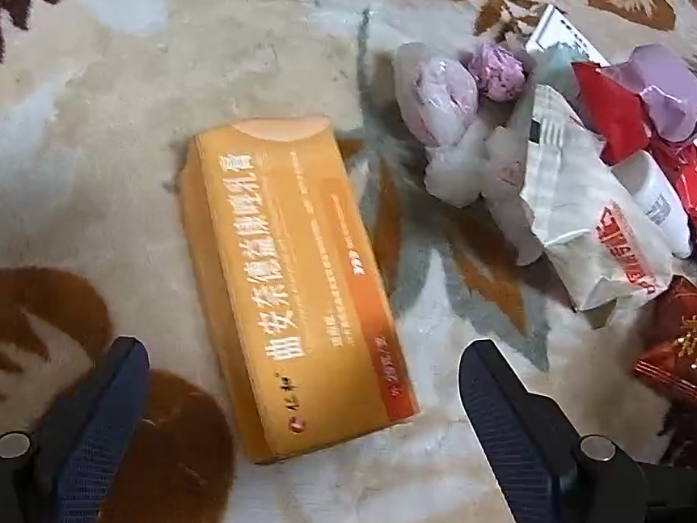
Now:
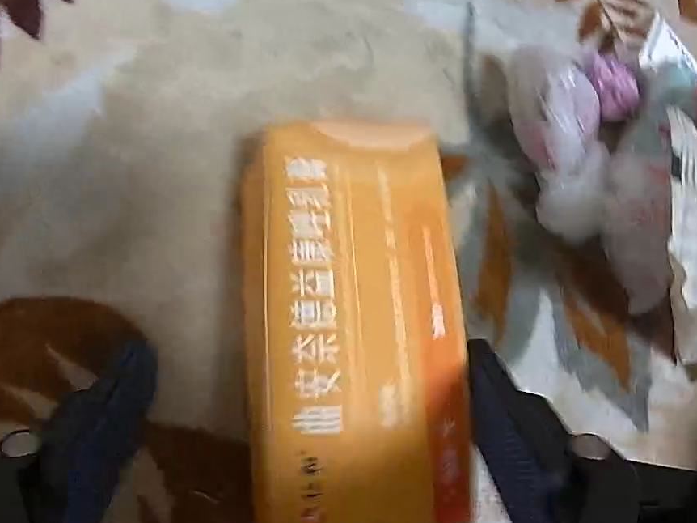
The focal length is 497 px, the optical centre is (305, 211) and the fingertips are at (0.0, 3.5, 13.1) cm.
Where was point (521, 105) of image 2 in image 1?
[403, 92]
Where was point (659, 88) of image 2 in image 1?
[543, 69]
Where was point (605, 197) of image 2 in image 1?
[481, 163]
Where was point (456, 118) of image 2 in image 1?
[351, 108]
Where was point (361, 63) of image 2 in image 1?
[268, 67]
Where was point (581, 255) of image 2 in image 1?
[468, 216]
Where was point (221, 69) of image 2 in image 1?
[151, 79]
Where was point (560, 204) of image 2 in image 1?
[440, 172]
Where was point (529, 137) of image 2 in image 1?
[412, 118]
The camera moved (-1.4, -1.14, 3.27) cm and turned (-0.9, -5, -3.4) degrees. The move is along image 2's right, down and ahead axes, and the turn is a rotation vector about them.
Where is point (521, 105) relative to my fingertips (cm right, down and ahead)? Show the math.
In image 1: (403, 92)
Lens distortion: too large to triangulate
Depth by eye ≈ 15.3 cm
Right of the camera ≈ 7.2 cm
Down from the camera ≈ -3.6 cm
Offset = (right, down, depth) - fingertips = (7.2, -3.6, 15.3) - (0.0, 3.5, 13.1) = (7.2, -7.1, 2.2) cm
If I closed now, would that point be between the fingertips? no
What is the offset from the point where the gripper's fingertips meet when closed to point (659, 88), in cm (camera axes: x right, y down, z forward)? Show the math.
In image 1: (543, 69)
Lens distortion: too large to triangulate
Depth by eye ≈ 16.3 cm
Right of the camera ≈ 14.7 cm
Down from the camera ≈ -5.1 cm
Offset = (right, down, depth) - fingertips = (14.7, -5.1, 16.3) - (0.0, 3.5, 13.1) = (14.7, -8.6, 3.2) cm
If I closed now, would that point be between the fingertips? no
